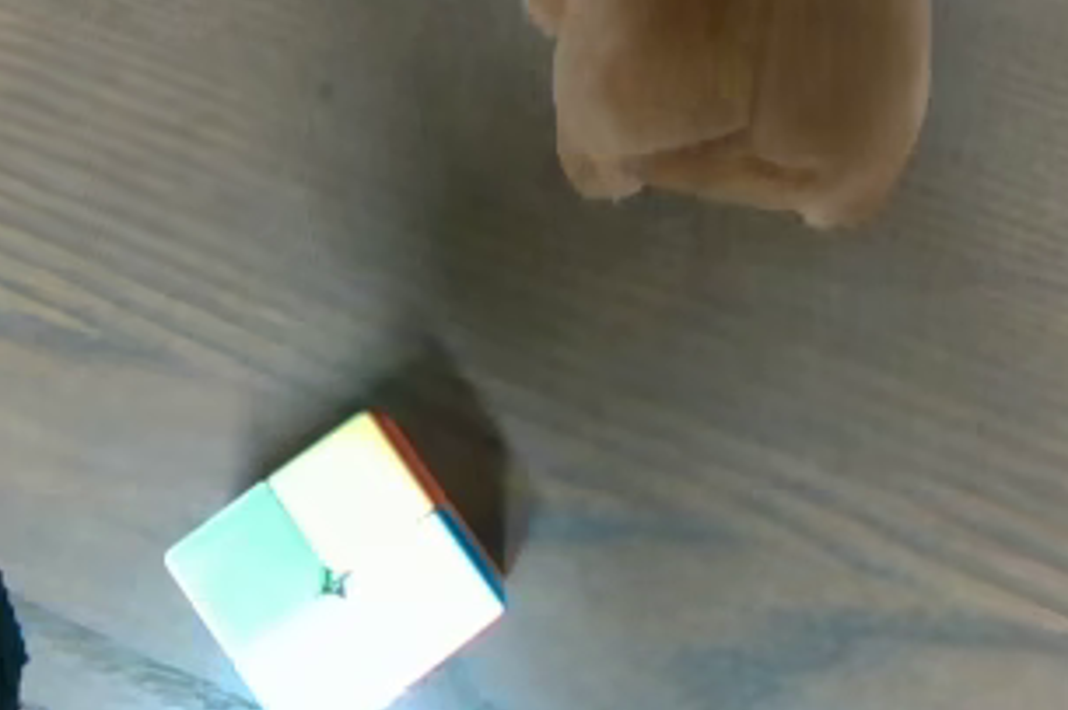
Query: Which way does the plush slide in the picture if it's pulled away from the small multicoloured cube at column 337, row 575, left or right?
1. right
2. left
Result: 1
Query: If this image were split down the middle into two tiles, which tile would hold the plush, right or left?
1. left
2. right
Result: 2
